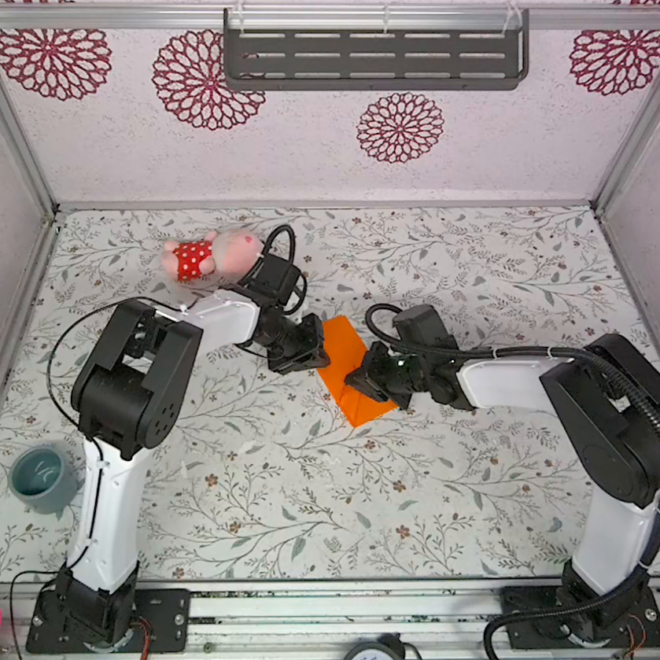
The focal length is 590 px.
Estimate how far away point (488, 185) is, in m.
1.26
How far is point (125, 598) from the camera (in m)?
0.66
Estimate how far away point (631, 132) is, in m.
1.13
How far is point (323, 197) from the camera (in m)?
1.28
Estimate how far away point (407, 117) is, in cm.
113.4
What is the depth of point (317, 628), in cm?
75.6
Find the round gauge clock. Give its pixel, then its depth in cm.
(385, 659), 70.3 cm
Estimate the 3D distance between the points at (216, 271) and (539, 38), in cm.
67.9
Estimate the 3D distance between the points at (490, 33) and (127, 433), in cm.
84.8
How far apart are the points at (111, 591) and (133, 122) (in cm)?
80.2
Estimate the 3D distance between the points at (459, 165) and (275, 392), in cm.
61.9
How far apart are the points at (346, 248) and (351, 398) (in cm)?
33.5
